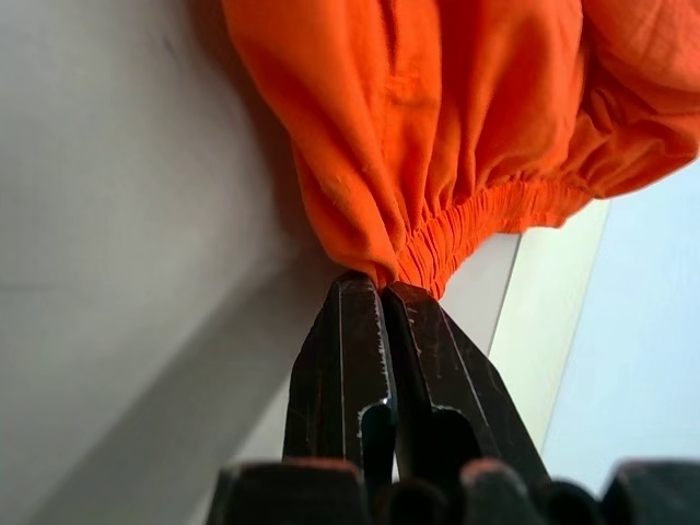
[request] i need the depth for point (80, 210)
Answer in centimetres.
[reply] Approximately 6.4cm.
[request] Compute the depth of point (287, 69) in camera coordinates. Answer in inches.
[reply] 2.5in from the camera.
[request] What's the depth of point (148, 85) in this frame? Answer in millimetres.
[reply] Depth: 66mm.
